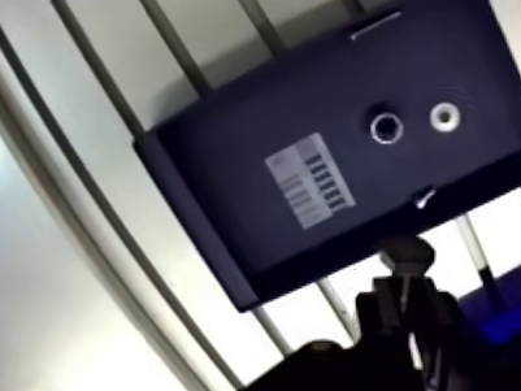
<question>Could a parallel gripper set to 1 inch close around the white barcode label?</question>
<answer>no</answer>
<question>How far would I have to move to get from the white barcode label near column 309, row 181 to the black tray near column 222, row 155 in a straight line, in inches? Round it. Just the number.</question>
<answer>2</answer>
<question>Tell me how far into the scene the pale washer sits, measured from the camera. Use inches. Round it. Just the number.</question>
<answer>11</answer>
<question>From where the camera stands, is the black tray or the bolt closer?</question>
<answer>bolt</answer>
